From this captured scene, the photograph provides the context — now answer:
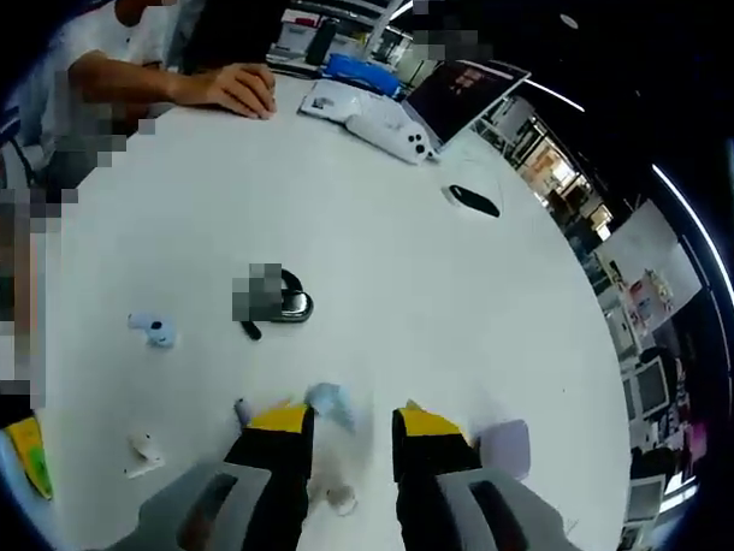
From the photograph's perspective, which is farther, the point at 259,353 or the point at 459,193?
the point at 459,193

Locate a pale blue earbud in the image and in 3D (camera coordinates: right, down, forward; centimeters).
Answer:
[329, 403], at (-2.0, 6.8, 12.2)

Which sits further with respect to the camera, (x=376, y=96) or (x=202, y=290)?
(x=376, y=96)

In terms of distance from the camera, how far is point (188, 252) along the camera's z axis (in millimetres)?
135

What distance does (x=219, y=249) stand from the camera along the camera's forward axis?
0.147 meters

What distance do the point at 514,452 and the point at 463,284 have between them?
6.44 inches

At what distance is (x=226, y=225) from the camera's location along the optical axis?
160 mm

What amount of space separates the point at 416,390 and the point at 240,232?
0.532ft

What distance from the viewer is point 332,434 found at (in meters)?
0.115

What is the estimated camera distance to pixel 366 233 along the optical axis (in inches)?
8.55

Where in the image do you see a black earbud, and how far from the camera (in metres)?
(289, 307), 0.138 metres

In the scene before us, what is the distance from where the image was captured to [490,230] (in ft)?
1.172

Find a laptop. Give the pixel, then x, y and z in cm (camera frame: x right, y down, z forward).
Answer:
(456,90), at (18.7, -38.4, 39.8)

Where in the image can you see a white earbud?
[142, 451]

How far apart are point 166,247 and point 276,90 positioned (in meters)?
0.422

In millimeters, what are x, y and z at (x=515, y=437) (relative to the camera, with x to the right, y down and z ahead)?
(105, 110, 127)

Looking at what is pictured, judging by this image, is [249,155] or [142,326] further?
[249,155]

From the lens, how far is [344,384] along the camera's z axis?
0.135 metres

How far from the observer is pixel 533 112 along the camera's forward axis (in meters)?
3.732

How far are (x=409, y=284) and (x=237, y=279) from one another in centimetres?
13.0

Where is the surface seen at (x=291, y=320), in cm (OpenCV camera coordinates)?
(-4.3, 2.5, 13.8)
